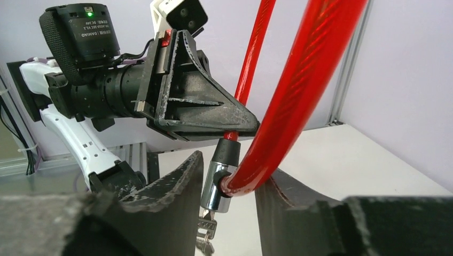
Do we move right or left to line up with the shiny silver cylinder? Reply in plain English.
From what I can see, left.
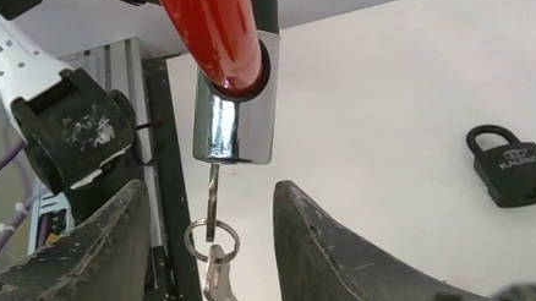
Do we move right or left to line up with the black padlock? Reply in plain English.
From what I can see, right.
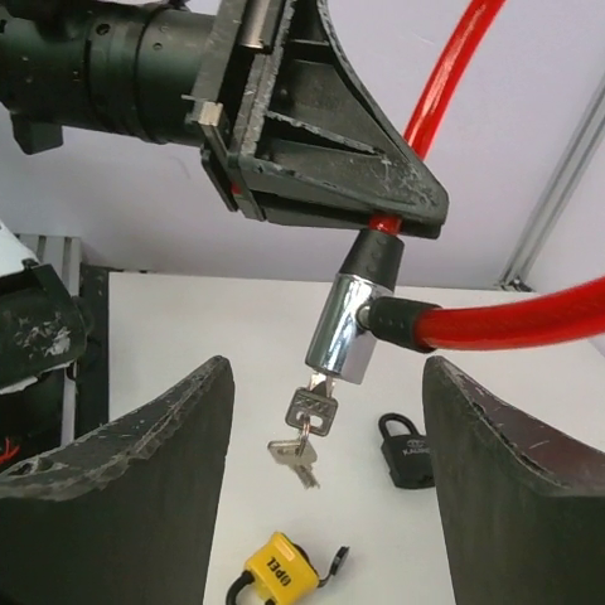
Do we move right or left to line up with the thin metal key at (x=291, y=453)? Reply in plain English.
From what I can see, left.
